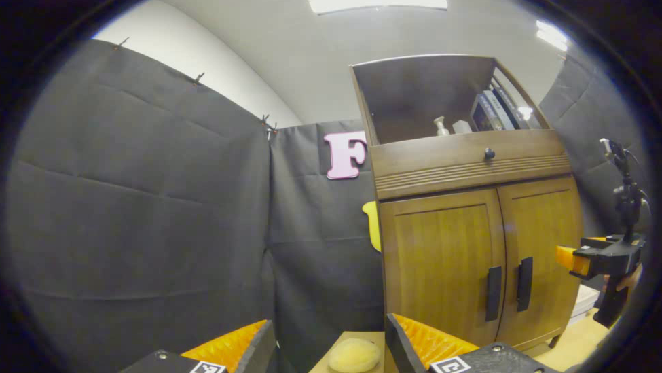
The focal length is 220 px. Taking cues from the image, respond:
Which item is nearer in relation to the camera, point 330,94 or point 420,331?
point 420,331

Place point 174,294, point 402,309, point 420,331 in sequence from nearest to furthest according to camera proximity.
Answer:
point 420,331 → point 402,309 → point 174,294

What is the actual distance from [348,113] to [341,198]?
2591 millimetres

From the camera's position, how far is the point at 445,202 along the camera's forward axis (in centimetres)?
43.7

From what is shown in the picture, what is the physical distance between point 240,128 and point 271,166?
37.1 centimetres

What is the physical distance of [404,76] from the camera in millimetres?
787

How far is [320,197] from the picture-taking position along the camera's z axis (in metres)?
1.170

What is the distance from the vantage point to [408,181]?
485 mm

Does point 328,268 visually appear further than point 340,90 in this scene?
No

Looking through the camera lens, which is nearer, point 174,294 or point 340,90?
point 174,294

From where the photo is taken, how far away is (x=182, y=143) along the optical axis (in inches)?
34.03

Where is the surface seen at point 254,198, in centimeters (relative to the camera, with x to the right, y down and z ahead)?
(-40.2, 6.3, 109.7)

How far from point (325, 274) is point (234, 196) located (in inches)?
24.91

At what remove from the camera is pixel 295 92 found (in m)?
2.928

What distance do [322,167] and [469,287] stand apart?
1.038 metres

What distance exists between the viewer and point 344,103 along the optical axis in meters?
3.104

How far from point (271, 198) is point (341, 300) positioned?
0.732 meters

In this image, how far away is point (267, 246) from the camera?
1.055 m

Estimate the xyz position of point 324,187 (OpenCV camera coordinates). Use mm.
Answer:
(-34, 8, 1196)

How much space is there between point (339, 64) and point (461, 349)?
9.856 ft

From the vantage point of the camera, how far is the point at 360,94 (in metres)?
0.701

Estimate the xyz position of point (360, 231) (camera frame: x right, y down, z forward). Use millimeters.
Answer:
(152, 255, 1065)

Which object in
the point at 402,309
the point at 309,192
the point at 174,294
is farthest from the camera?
the point at 309,192
